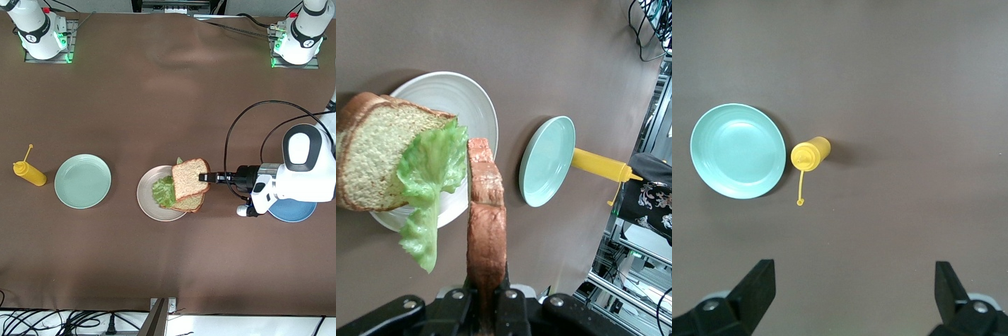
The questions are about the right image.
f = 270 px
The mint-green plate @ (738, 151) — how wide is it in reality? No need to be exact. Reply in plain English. I'd estimate 198 millimeters.
